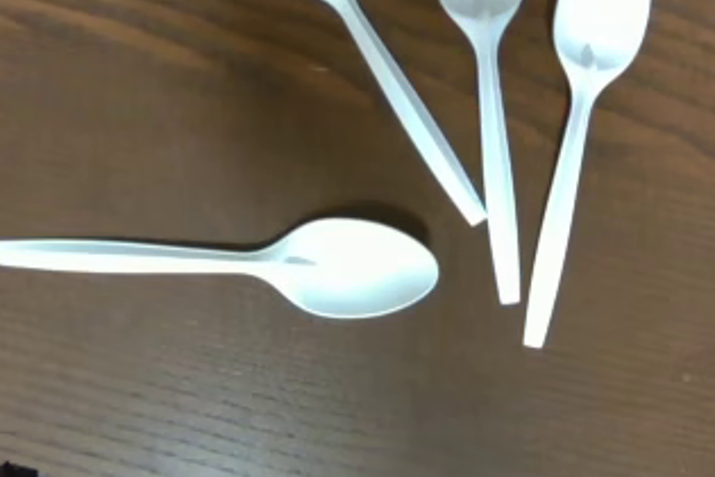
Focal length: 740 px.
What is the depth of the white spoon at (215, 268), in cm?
28.0
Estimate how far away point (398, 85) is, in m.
0.291
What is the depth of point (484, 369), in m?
0.294
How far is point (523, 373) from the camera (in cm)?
29.6
